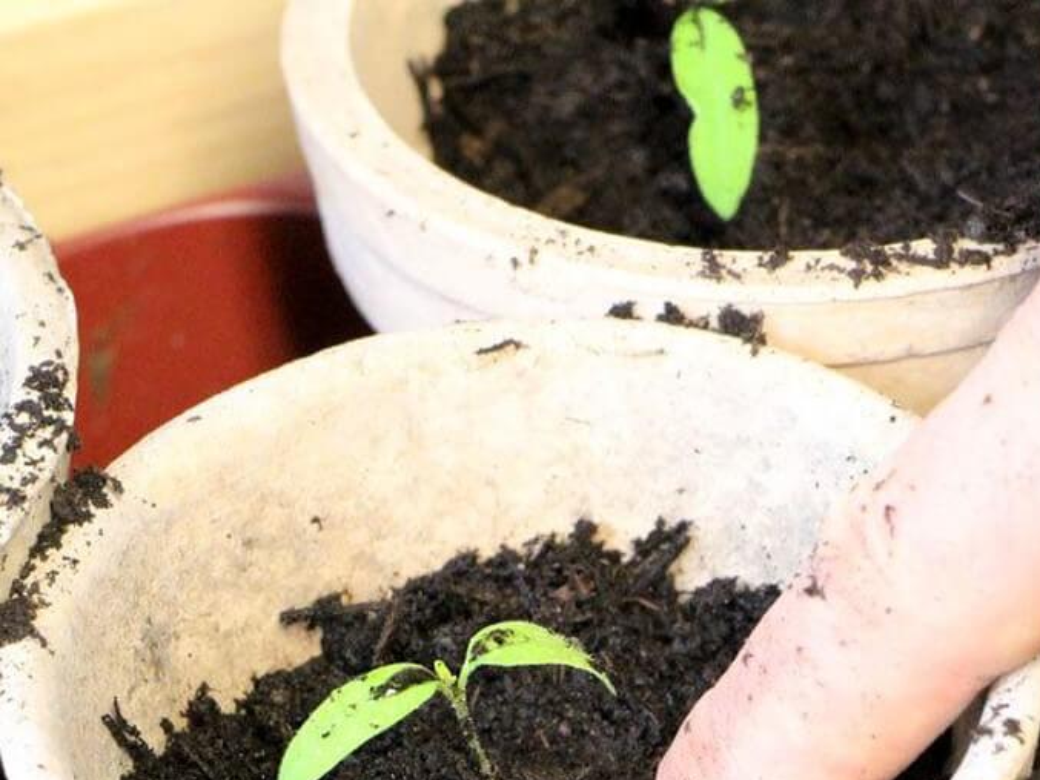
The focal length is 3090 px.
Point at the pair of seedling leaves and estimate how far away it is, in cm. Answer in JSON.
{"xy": [410, 694], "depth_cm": 27.3}
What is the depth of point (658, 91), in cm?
37.6
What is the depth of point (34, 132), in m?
0.39
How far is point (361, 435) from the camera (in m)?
0.31
